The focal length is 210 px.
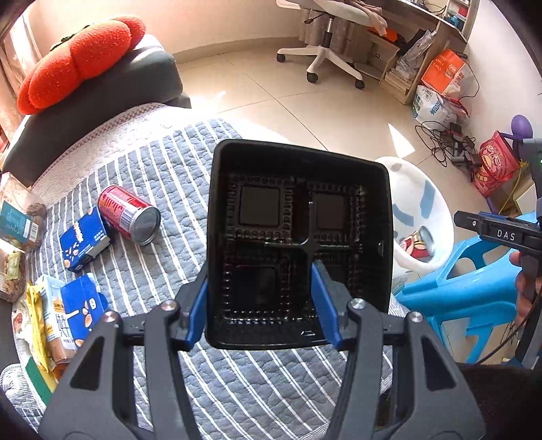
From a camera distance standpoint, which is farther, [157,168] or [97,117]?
[97,117]

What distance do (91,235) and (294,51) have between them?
140.2 cm

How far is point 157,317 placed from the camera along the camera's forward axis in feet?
0.216

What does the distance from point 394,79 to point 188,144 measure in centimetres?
142.6

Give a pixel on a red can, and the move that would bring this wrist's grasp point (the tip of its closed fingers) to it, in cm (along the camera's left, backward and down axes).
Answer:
[130, 215], offset (14.6, -7.0, -3.2)

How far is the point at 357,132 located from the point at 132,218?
2.864 ft

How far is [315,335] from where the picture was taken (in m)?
0.106

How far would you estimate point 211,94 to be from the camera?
2.809 feet

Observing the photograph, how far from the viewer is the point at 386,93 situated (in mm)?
1032

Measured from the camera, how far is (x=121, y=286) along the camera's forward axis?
0.689 feet

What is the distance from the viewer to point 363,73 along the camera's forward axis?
1152 mm

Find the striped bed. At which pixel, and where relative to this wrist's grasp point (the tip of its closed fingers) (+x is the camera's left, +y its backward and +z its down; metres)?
(237, 382), offset (0.026, -0.037, 0.149)

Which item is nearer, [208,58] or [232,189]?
[232,189]

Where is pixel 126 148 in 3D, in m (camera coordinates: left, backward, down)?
(0.239, -0.300, -0.114)

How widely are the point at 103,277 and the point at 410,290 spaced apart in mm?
655

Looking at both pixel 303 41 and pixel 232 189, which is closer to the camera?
pixel 232 189

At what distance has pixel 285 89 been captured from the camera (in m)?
0.899

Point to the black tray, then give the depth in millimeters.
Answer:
[300, 244], 123 millimeters

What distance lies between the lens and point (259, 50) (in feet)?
3.877

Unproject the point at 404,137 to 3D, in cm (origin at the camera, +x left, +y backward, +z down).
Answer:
(-71.3, -80.9, -37.3)
